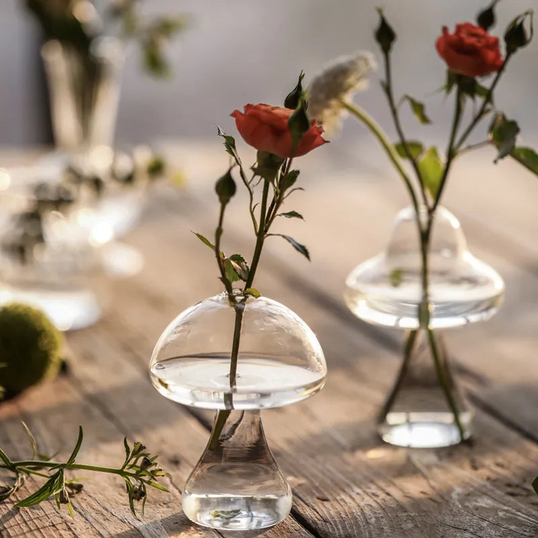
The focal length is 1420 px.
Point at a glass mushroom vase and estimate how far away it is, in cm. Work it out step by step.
Pixel: (425, 346)
Edge pixels: (413, 209), (425, 447)
Size in the image = sqrt((425 - 413)^2 + (447 - 209)^2) = 238 px
Physical size ≈ 13.5 cm
Distance from the camera = focal length * physical size / size in the image = 1420 * 13.5 / 238 = 80.5 cm
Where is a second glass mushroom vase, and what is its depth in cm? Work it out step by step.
Pixel: (237, 387)
Edge pixels: (237, 528), (239, 290)
Size in the image = sqrt((239 - 237)^2 + (528 - 290)^2) = 238 px
Physical size ≈ 11.4 cm
Distance from the camera = focal length * physical size / size in the image = 1420 * 11.4 / 238 = 68.0 cm
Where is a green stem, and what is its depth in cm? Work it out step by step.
Pixel: (238, 323)
Edge pixels: (214, 448), (268, 181)
Size in the image = sqrt((268 - 214)^2 + (448 - 181)^2) = 272 px
Physical size ≈ 13.0 cm
Distance from the camera = focal length * physical size / size in the image = 1420 * 13.0 / 272 = 67.9 cm
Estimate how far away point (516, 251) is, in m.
1.183
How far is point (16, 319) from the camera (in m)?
0.838
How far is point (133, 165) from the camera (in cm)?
108.3
